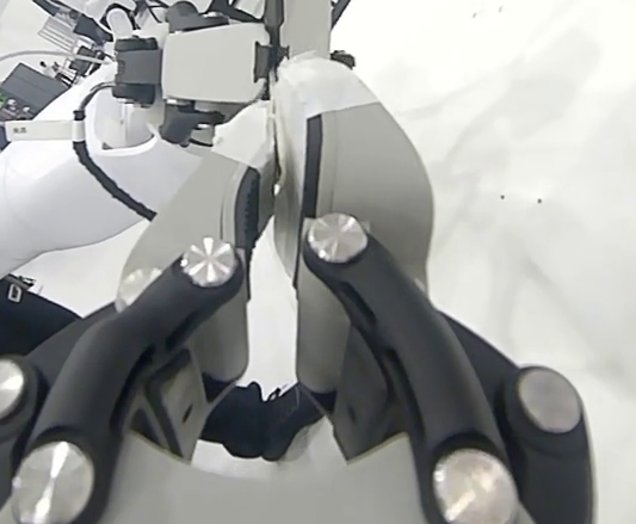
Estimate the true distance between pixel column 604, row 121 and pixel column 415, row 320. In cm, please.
22.6 centimeters

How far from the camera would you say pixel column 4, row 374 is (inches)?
2.9 inches

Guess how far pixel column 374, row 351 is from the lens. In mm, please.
86 millimeters

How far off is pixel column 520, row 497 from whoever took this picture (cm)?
7.4 centimeters

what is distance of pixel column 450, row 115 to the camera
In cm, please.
35.5 centimeters

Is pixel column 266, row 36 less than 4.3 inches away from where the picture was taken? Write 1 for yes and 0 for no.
0

